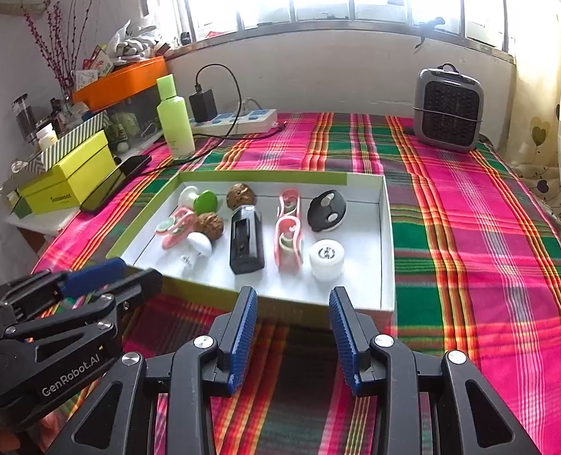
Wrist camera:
Judging from the image, how far is the surface at (84, 148) from the small grey heater at (449, 110)?
A) 66.0 cm B) 167.9 cm C) 105.3 cm D) 267.8 cm
A
what depth is the white round cap at (326, 259) at
A) 10.5 cm B) 18.3 cm
B
Between the small grey heater at (449, 110) and the dark phone at (116, 183), which is at greater depth?
A) the small grey heater B) the dark phone
B
Which one is more distant from the lens: the surface at (250, 398) or the surface at (84, 148)?
A) the surface at (84, 148) B) the surface at (250, 398)
A
Is it the case that the green bottle at (175, 120) lies farther from the camera than the surface at (249, 325)?
A) No B) Yes
B
